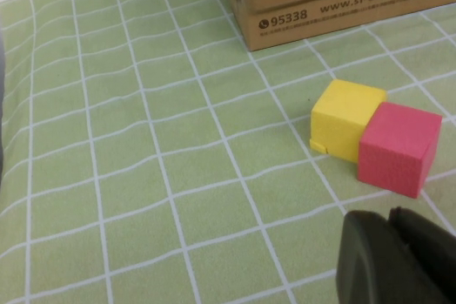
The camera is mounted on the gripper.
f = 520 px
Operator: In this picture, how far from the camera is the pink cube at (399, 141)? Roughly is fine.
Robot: 305 mm
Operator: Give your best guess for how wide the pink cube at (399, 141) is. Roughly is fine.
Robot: 44 mm
